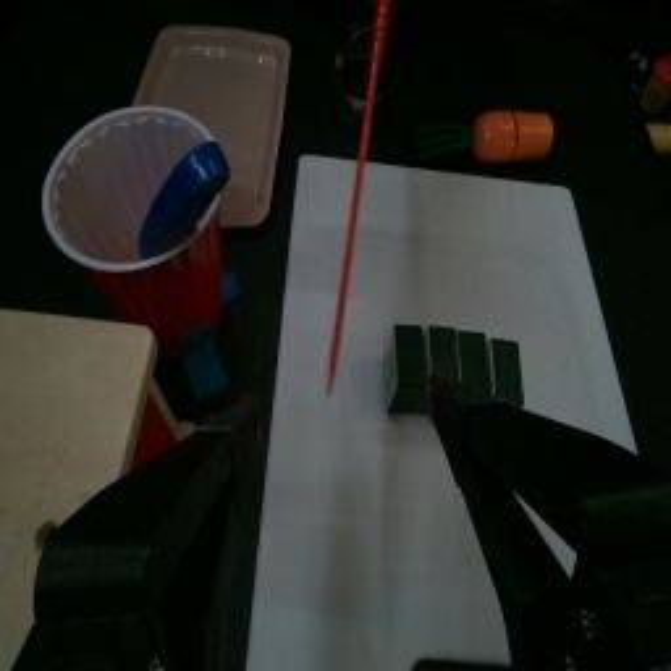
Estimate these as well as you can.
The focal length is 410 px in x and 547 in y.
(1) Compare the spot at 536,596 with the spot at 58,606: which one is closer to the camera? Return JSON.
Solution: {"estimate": "spot at 58,606"}
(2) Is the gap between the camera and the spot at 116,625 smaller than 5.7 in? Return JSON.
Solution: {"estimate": true}
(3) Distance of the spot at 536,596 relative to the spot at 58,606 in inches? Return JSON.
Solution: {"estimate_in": 4.0}
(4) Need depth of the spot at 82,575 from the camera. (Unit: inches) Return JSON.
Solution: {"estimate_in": 2.7}
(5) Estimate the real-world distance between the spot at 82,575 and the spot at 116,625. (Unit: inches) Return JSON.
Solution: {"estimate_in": 0.3}
